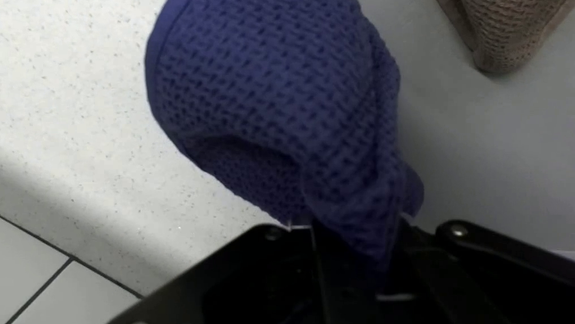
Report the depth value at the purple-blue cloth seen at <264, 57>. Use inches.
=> In camera coordinates, the purple-blue cloth seen at <264, 57> has a depth of 4.4in.
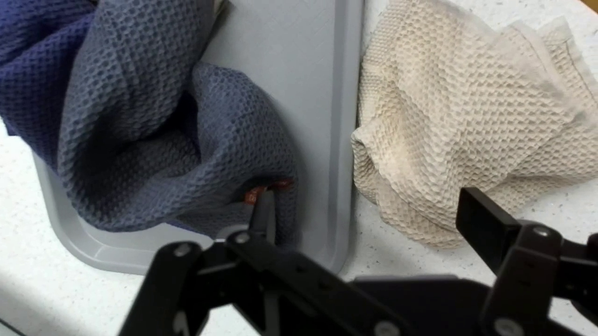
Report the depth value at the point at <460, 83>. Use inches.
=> In camera coordinates, the point at <460, 83> has a depth of 8.2in.
